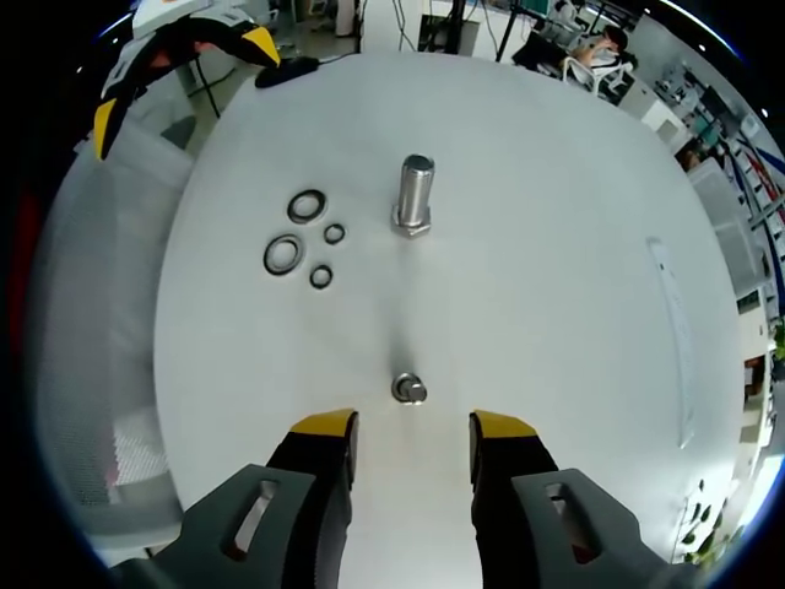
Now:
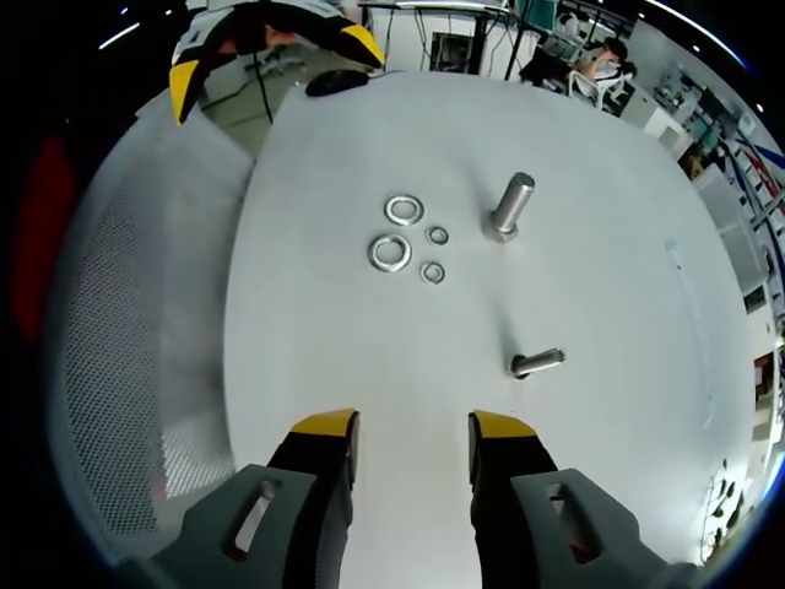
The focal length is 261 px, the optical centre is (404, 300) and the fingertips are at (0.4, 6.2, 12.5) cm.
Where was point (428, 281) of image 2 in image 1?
[315, 286]
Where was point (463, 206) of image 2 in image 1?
[372, 200]
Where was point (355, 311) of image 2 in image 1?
[246, 316]
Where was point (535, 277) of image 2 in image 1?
[449, 280]
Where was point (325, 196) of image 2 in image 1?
[240, 197]
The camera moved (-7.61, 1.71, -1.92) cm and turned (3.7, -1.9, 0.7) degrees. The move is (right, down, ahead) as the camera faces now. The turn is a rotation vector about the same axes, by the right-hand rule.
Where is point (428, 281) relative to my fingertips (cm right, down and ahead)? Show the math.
Match in image 1: (315, 286)
Lens distortion: small
With the camera's turn undone = (315, 286) rotated by (-3.7, 1.9, -0.7) degrees = (325, 304)
Shift in x = 325 - 428 = -103 px
Pixels from centre = 325 - 404 = -79 px
Depth = (focal length * move right - pixels from centre * move ahead) / shift = (261 * (-7.61) - (-79) * (-1.92)) / (-103) = (-1986.21 - 151.68) / (-103) = -2137.89 / (-103) = 20.8 cm
Right of the camera = (x - centre x) * depth / focal length = (428 - 404) * 20.8 / 261 = 1.9 cm
Down from the camera = (y - centre y) * depth / focal length = (281 - 300) * 20.8 / 261 = -1.5 cm
Offset = (right, down, depth) - fingertips = (1.9, -1.5, 20.8) - (0.4, 6.2, 12.5) = (1.5, -7.7, 8.3) cm
Would the fingertips close on that exact spot? no
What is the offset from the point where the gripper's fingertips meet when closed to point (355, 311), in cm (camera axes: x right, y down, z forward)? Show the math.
Match in image 1: (246, 316)
Lens distortion: too large to triangulate
Depth by eye: about 19.2 cm
Right of the camera = (x - centre x) * depth / focal length = (355 - 404) * 19.2 / 261 = -3.6 cm
Down from the camera = (y - centre y) * depth / focal length = (311 - 300) * 19.2 / 261 = 0.8 cm
Offset = (right, down, depth) - fingertips = (-3.6, 0.8, 19.2) - (0.4, 6.2, 12.5) = (-4.0, -5.4, 6.7) cm
Would the fingertips close on that exact spot? no
